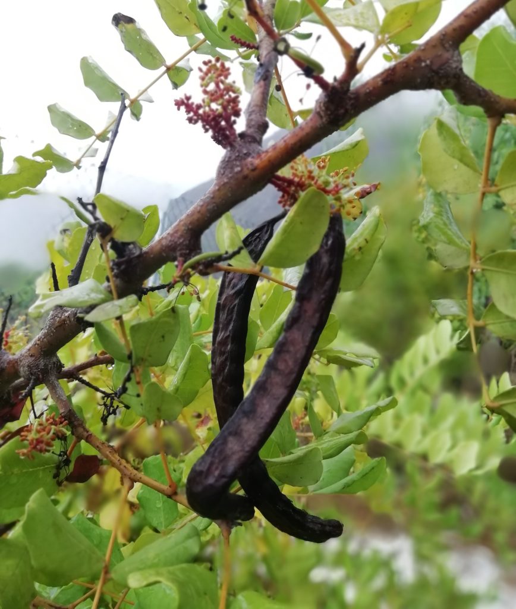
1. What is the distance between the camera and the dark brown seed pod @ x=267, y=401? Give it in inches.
12.9
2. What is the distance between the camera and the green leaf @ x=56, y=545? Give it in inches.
12.5
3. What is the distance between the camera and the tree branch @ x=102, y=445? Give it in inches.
14.2
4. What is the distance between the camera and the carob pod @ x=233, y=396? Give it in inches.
14.4
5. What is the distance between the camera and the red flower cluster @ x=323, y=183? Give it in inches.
12.7
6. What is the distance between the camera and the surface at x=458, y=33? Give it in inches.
12.2
